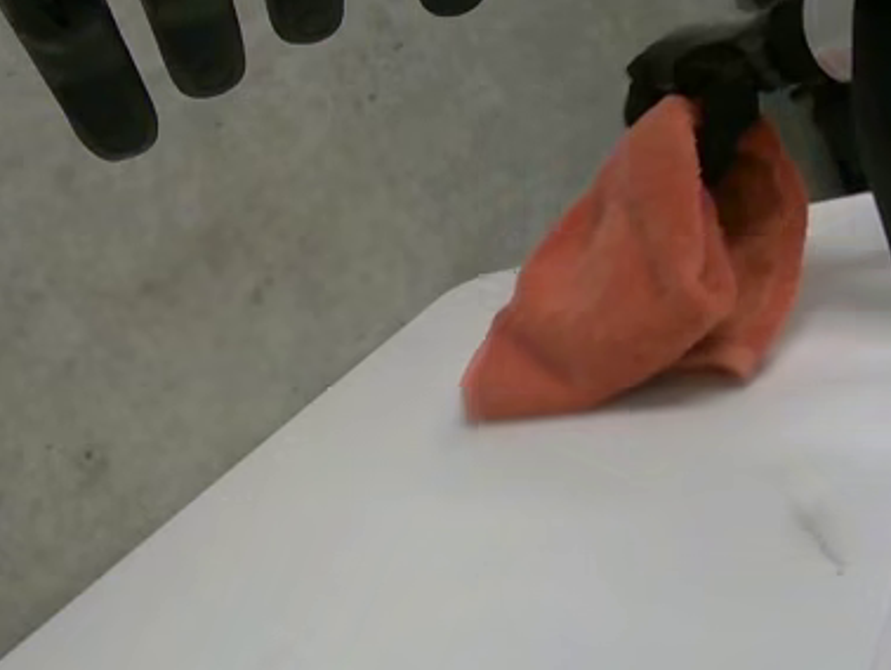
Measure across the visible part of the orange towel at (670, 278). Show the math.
Real span ≈ 21.0 cm
Edge pixels: (567, 411), (779, 140)
Span in pixels = √((779 - 567)² + (411 - 140)²) = 344 px
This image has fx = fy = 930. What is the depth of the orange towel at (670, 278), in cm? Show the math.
Depth = focal length × real span / span in pixels = 930 × 21.0 / 344 = 56.8 cm
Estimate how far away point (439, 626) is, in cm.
43.2
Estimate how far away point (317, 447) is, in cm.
71.2
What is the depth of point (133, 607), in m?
0.592
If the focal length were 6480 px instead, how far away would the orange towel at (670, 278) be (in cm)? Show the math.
Depth = focal length × real span / span in pixels = 6480 × 21.0 / 344 = 395.6 cm
